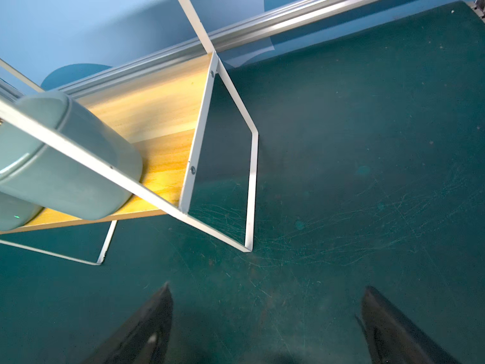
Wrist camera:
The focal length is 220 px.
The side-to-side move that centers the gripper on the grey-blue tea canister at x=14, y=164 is 16 centimetres left.
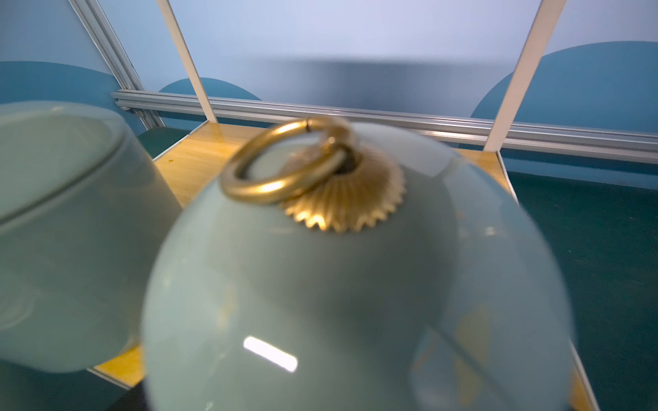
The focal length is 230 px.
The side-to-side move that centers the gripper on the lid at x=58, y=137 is 9 centimetres left.
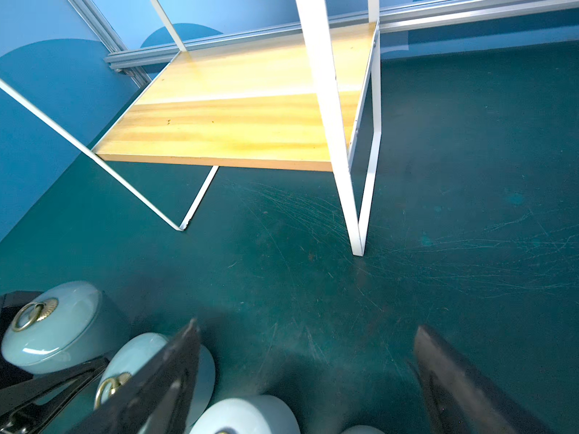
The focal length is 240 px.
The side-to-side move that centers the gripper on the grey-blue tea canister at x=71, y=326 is 22 centimetres left.
